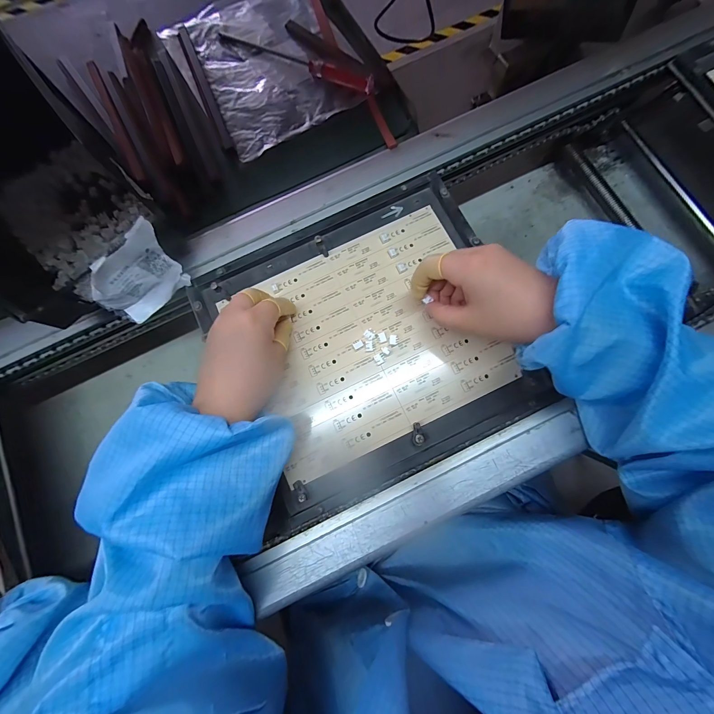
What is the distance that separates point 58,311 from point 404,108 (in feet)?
1.388

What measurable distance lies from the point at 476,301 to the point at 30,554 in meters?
0.485

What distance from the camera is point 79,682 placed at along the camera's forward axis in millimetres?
190

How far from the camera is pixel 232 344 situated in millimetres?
249

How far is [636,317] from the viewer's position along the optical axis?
0.741 feet

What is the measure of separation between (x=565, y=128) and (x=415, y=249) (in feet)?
0.876

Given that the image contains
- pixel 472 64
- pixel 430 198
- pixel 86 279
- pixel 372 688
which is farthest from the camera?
pixel 472 64

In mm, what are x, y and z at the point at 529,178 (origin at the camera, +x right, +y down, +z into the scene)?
(257, -266, 470)

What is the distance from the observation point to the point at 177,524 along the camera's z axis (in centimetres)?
20.4

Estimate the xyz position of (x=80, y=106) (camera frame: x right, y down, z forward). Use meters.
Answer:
(-0.343, -0.311, 0.391)

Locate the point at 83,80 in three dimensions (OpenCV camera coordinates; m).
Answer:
(-0.339, -0.343, 0.390)

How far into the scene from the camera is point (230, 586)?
0.756 feet

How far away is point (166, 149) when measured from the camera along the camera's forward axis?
34.9cm

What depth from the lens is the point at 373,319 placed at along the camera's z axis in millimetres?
332

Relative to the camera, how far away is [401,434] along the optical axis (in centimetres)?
30.8

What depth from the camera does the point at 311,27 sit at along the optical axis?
0.405 metres

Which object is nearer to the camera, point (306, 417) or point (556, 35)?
point (306, 417)

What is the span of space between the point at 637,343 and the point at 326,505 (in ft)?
0.923

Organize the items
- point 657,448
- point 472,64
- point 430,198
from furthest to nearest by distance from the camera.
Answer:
point 472,64 → point 430,198 → point 657,448

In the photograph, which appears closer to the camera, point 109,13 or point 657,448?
point 657,448

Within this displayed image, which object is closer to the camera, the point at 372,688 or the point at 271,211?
the point at 372,688

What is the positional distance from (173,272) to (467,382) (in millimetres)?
317

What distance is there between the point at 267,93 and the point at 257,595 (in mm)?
544
